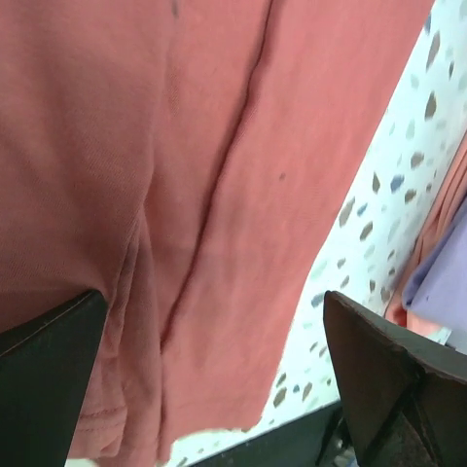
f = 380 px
Euclidean distance, fingertips → the cloth @ (158, 155)? A rough figure will do.

6 cm

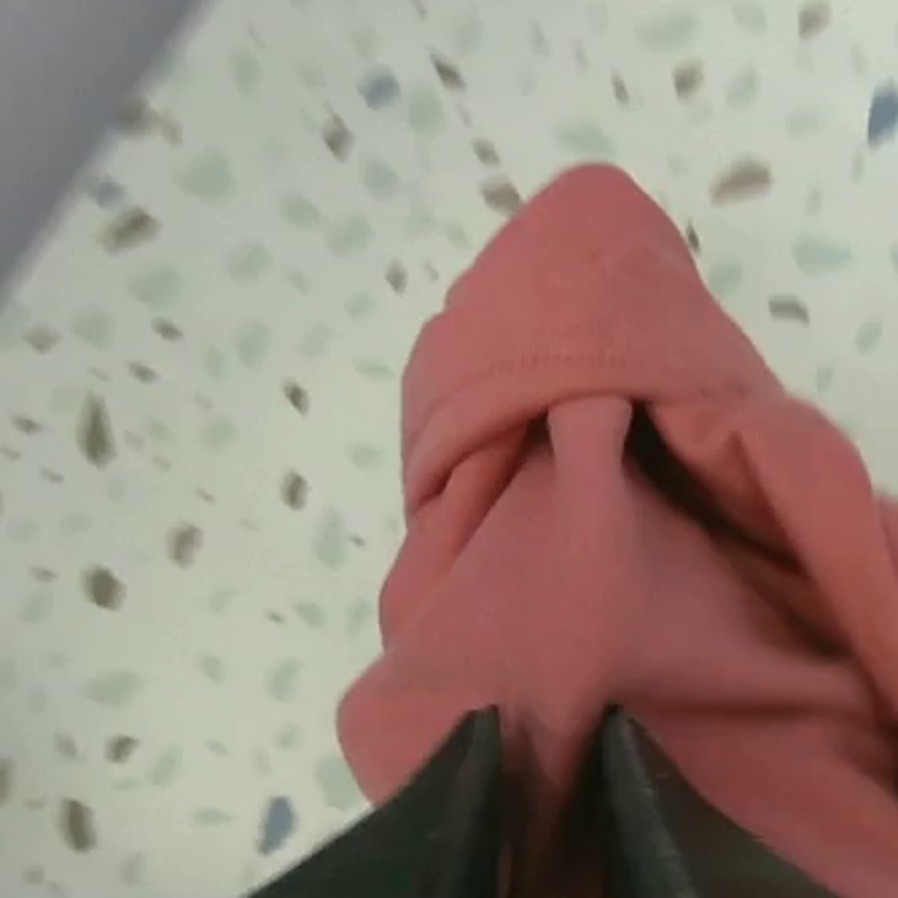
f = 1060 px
Euclidean distance, fingertips → the red cloth @ (649, 536)? A rough figure will do.

3 cm

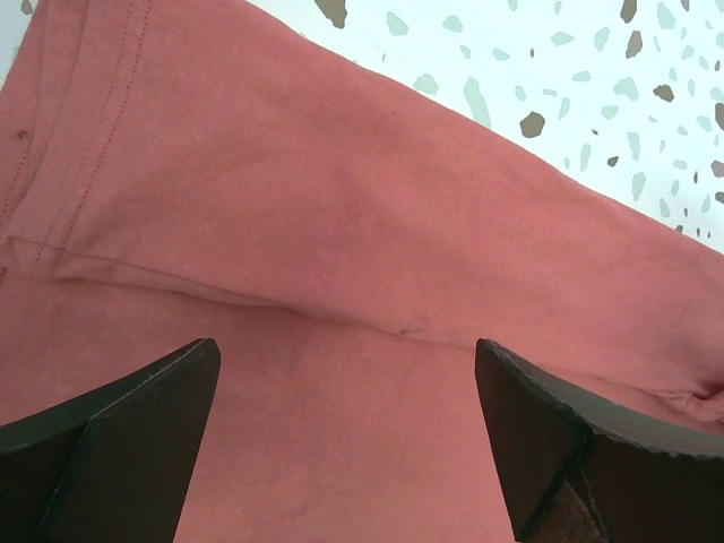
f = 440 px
Euclidean distance, fingertips → the cloth @ (212, 178)? A rough figure will do.

11 cm

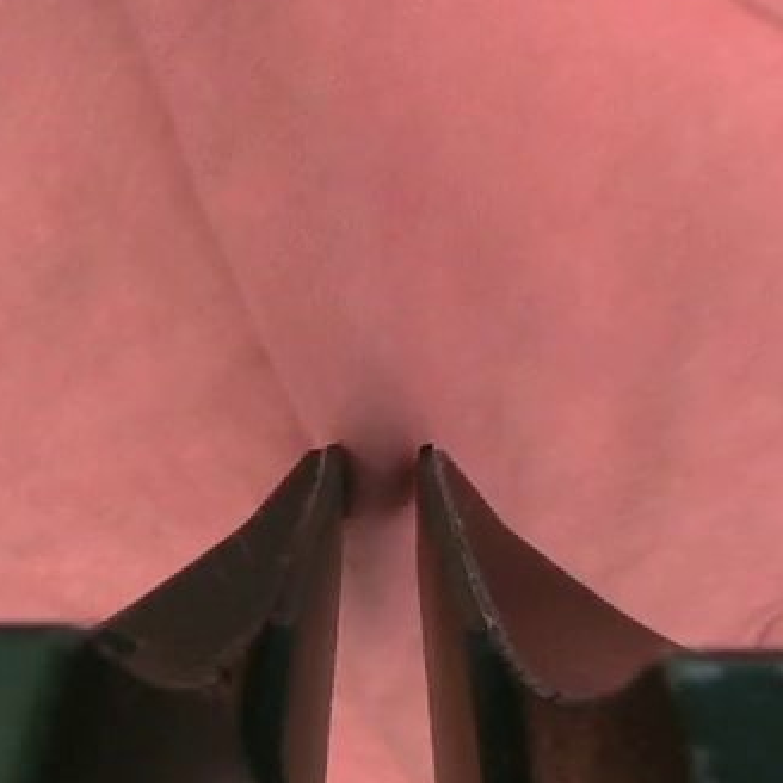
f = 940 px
Euclidean distance, fingertips → the red cloth @ (96, 142)? A rough figure will do.

7 cm

